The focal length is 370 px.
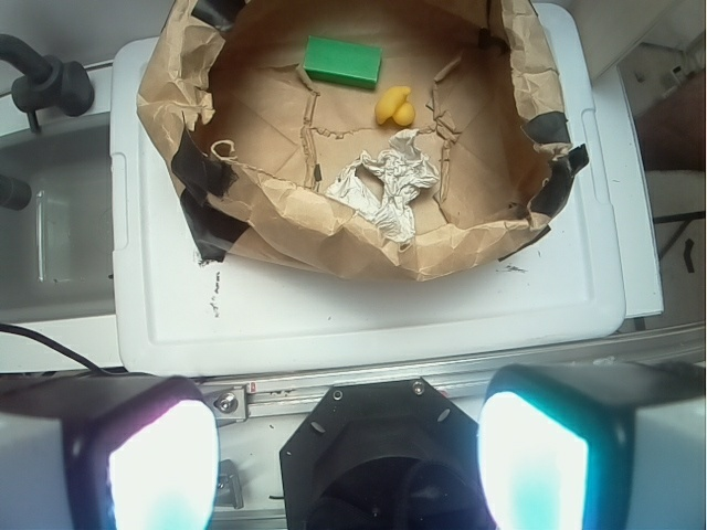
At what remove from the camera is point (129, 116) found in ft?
1.011

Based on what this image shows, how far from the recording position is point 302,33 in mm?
287

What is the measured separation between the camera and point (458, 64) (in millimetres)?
289

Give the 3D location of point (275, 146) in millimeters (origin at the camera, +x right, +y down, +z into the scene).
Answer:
(-48, -98, 287)

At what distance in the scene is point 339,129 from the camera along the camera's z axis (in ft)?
0.947

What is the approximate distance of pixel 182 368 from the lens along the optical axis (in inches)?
11.51

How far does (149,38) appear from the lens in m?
0.311

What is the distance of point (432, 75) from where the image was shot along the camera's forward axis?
0.956 feet

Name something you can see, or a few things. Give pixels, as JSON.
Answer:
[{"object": "black cable", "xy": [49, 341]}]

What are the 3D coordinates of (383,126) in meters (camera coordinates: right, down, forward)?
(0.038, -0.115, 0.289)

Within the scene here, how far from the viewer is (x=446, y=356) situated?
0.294 meters
